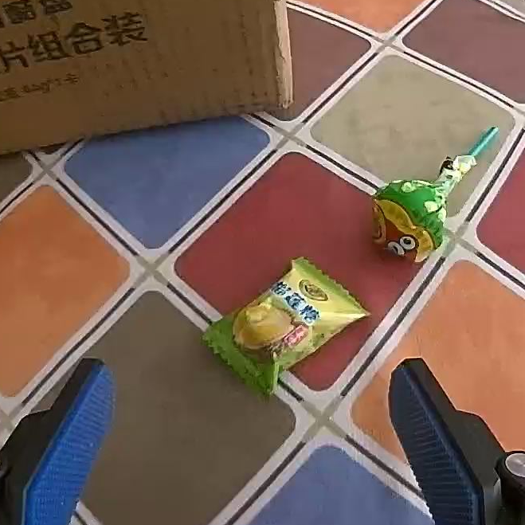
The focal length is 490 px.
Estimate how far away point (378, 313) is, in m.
0.146
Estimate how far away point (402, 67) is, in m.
0.202
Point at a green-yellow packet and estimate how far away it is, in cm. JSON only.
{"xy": [268, 335], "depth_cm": 13.2}
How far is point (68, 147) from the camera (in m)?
0.201
